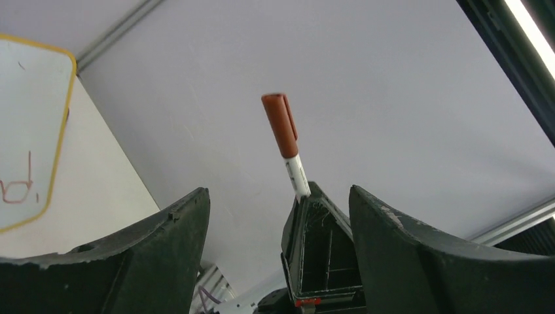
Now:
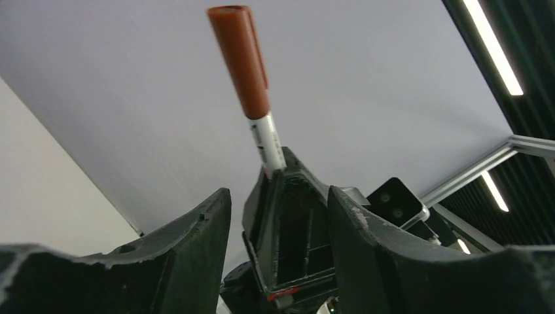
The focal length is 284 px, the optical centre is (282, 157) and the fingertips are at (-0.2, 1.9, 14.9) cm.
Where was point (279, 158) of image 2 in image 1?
[305, 187]
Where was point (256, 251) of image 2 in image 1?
[289, 264]
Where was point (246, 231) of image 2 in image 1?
[283, 251]
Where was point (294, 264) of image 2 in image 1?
[317, 278]
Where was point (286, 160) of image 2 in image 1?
[311, 190]
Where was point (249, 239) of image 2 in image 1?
[285, 257]
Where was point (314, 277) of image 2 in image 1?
[334, 292]
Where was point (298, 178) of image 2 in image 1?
[318, 203]
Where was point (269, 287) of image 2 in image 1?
[296, 293]
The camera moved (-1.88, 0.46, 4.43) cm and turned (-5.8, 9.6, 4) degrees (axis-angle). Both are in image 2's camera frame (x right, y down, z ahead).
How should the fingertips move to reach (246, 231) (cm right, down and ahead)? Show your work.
In image 1: (283, 251)
Lens distortion: small
Corrected for the turn = (283, 251) rotated by (5.8, -9.6, -4) degrees = (241, 222)
Shift in y = 222 - 231 = -9 px, too small to triangulate
Depth ~ 19.7 cm
Right of the camera = (x - centre x) * depth / focal length = (246 - 282) * 19.7 / 284 = -2.5 cm
Down from the camera = (y - centre y) * depth / focal length = (231 - 157) * 19.7 / 284 = 5.1 cm
Offset = (right, down, depth) - fingertips = (-2.5, 5.1, 19.7) - (-0.2, 1.9, 14.9) = (-2.3, 3.2, 4.8) cm
Would closing now pinch that exact spot? no
